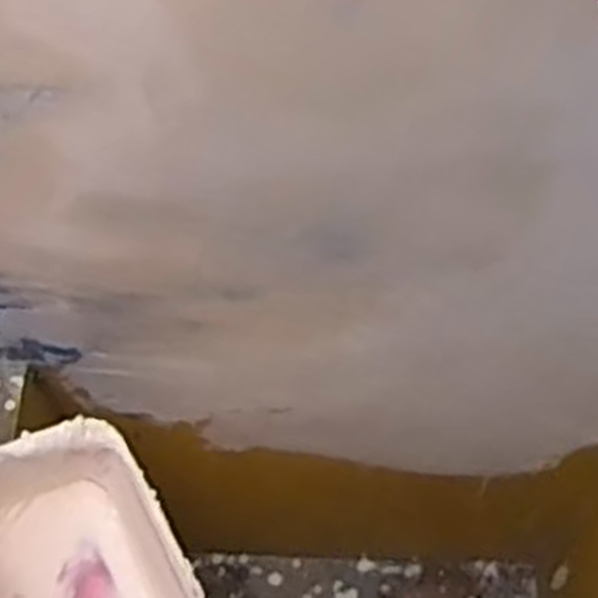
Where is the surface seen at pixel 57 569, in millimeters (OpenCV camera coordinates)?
(-145, 161, 615)

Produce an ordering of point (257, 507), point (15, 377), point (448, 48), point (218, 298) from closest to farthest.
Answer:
point (448, 48) → point (218, 298) → point (15, 377) → point (257, 507)

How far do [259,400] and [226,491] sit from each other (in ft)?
1.915

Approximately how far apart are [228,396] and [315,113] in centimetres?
52.3

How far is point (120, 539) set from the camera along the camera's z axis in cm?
63.3

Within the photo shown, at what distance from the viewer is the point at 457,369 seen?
3.269ft

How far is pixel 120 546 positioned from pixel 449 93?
0.339 metres

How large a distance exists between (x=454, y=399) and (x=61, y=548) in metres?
0.532

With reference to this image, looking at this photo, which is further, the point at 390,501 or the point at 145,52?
the point at 390,501

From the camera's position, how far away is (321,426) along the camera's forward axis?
3.669ft

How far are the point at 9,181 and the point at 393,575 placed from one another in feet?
3.709

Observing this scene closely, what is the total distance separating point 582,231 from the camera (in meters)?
0.693

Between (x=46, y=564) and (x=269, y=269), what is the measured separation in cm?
29.0

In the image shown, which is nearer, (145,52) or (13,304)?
(145,52)

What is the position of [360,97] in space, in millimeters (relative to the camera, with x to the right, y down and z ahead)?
(37, -122, 610)

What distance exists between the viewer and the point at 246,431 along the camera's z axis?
1.130 meters

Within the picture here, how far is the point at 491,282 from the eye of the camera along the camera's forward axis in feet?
2.500

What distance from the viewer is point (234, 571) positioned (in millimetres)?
1634

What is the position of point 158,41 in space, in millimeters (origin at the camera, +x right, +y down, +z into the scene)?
(-80, -147, 566)

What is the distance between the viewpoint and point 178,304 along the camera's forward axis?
2.834 ft

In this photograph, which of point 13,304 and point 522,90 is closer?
point 522,90

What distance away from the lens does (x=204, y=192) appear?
705 mm

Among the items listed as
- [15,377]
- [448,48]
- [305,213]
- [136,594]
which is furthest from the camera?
[15,377]
